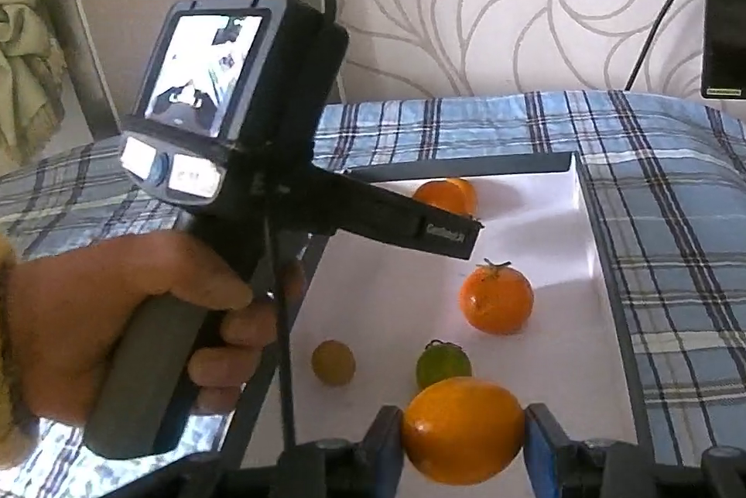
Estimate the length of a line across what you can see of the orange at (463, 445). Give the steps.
True size ~ 2.5 cm
Endpoints: (463, 376), (463, 485)
Size in the image = 485 - 376 = 109 px
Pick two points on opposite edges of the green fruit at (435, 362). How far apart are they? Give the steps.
True size ~ 2.5 cm
Endpoints: (416, 368), (465, 354)
Size in the image = sqrt((465 - 416)**2 + (368 - 354)**2) = 51 px
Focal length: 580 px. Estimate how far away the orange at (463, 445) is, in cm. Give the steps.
Distance = focal length * true size / size in the image = 580 * 2.5 / 109 = 13.3 cm
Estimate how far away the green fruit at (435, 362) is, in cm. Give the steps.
Distance = focal length * true size / size in the image = 580 * 2.5 / 51 = 28.4 cm
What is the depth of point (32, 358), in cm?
16.3
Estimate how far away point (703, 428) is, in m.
0.248
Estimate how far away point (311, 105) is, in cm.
18.1
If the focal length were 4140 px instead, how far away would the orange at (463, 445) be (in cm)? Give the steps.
Distance = focal length * true size / size in the image = 4140 * 2.5 / 109 = 95.0 cm
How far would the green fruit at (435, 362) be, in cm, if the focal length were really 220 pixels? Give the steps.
Distance = focal length * true size / size in the image = 220 * 2.5 / 51 = 10.8 cm
